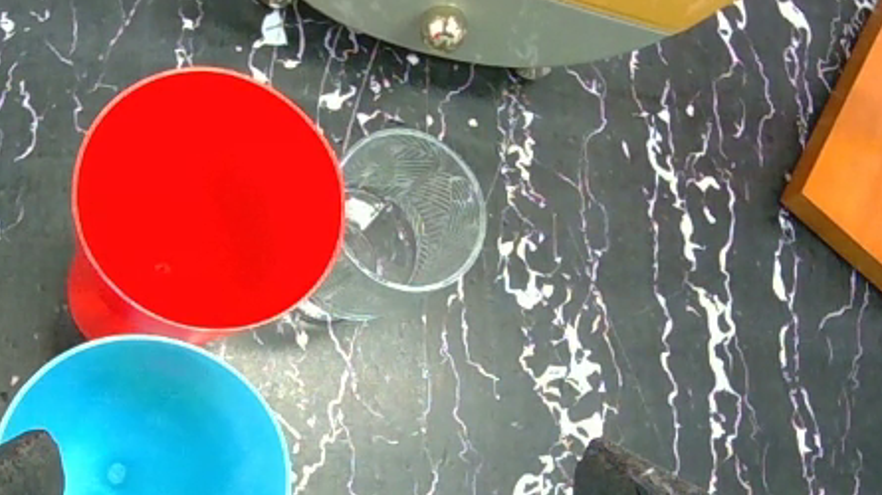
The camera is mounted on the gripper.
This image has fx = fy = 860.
> Would moving the gripper ahead by 0.07 m carry its fingertips past the red cup at (207, 191)?
No.
> is the robot hand on the right or left of the red cup at (207, 191) in this shot?
right
